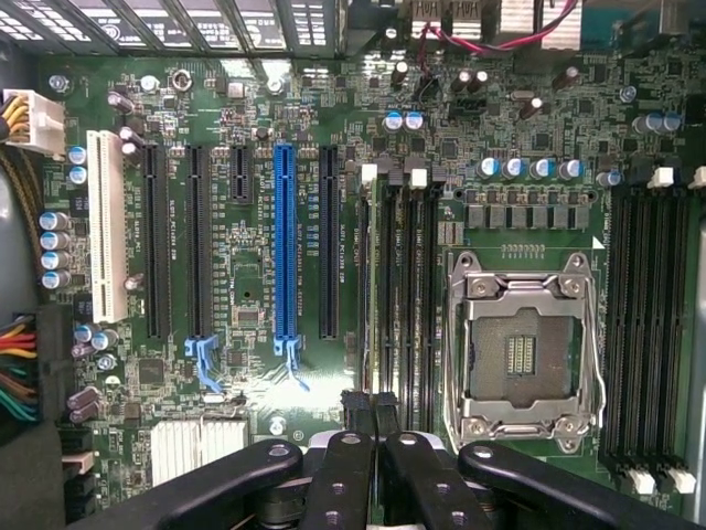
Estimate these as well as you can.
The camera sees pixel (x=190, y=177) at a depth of 203mm.
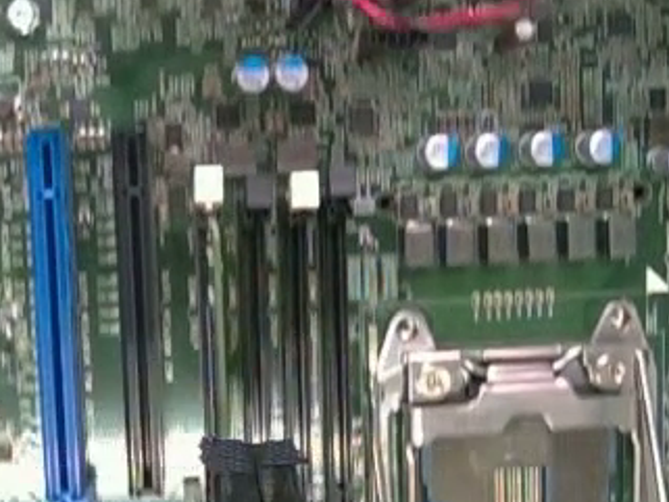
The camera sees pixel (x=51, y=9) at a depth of 193mm.
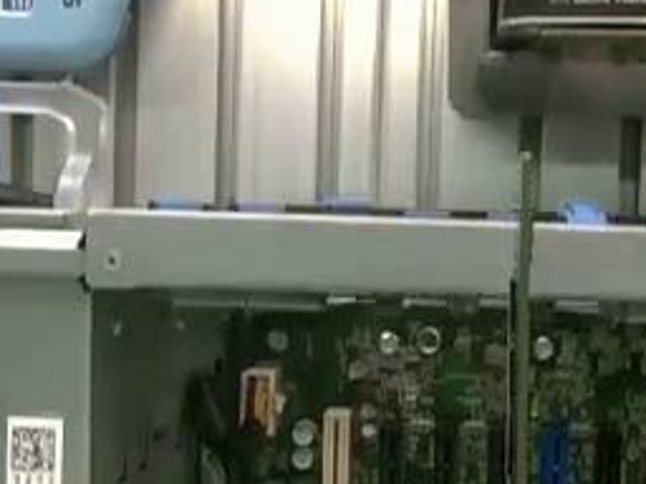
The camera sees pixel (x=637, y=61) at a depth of 358mm.
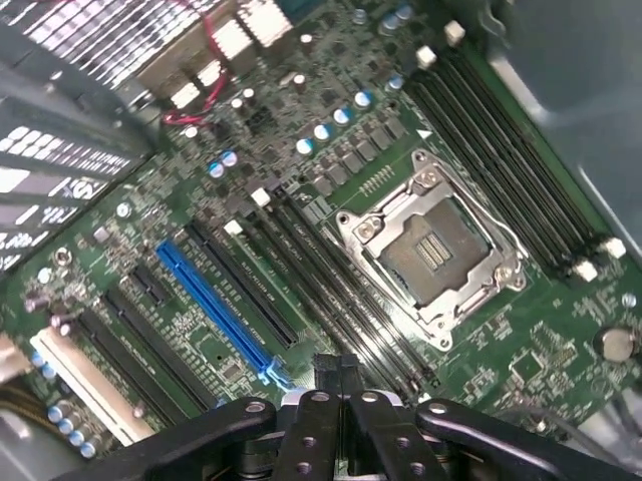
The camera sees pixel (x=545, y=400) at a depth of 240mm.
